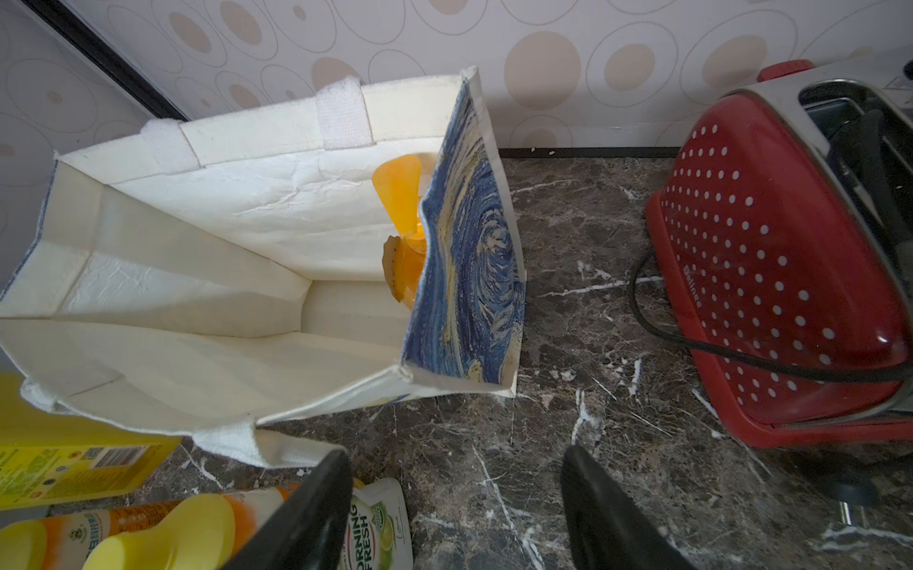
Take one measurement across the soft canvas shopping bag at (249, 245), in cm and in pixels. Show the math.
Real size ≈ 23.3 cm
Edge pixels: (221, 116), (298, 465)
Size in the image = √((298 - 221)² + (465 - 116)²) = 357 px
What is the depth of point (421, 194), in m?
0.177
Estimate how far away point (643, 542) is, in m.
0.061
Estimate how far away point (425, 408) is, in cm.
39.3
